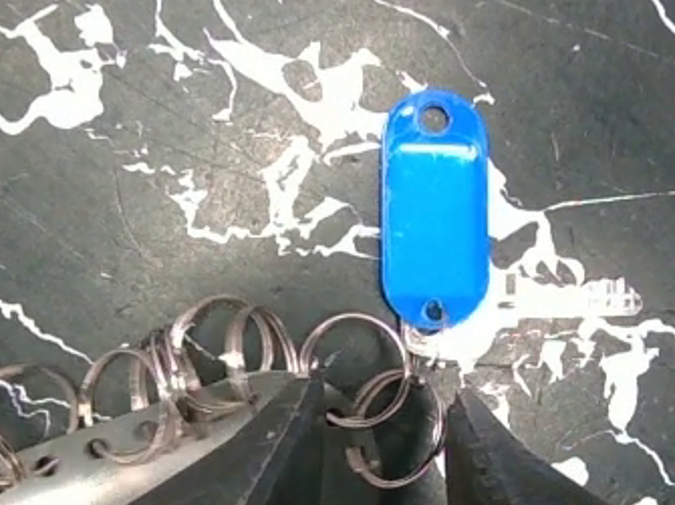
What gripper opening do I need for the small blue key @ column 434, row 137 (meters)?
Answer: about 0.021 m
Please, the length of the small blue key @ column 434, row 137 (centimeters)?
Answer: about 4.9 cm
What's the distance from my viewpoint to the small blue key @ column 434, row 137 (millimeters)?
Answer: about 160 mm
